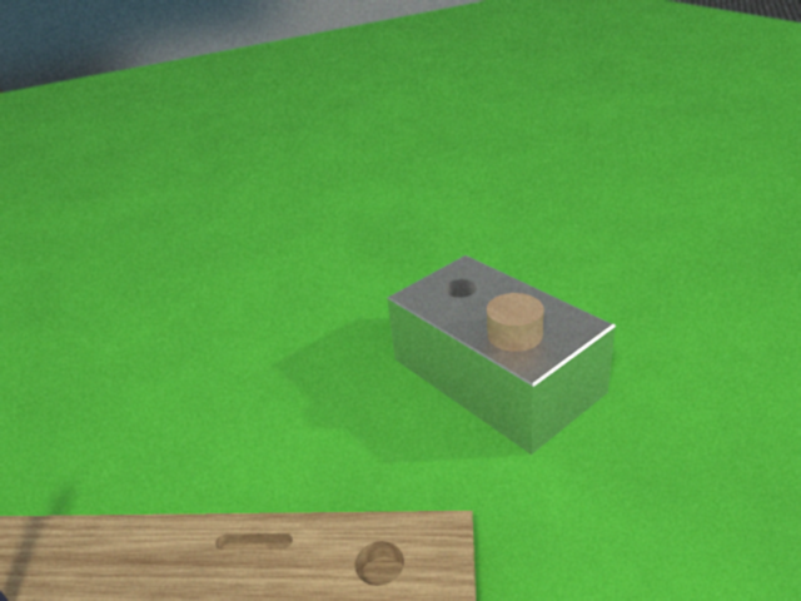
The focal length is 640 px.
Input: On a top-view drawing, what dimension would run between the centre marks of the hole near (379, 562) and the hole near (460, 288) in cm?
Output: 11.0 centimetres
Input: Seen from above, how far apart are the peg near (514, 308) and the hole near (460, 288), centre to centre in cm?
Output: 3.7 centimetres
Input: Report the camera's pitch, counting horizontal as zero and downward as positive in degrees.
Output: 34 deg
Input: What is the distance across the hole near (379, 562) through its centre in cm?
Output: 1.4 centimetres
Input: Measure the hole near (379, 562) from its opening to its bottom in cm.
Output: 0.8 centimetres
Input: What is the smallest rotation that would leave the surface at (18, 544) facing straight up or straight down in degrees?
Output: 0 deg
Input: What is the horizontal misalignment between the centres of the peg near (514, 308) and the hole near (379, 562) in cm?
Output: 8.8 centimetres
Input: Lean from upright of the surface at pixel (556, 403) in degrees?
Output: 0 deg
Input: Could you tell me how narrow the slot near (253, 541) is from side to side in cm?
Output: 0.5 centimetres
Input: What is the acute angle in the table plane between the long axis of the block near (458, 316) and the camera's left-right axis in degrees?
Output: 50 deg
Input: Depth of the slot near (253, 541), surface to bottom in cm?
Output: 0.5 centimetres
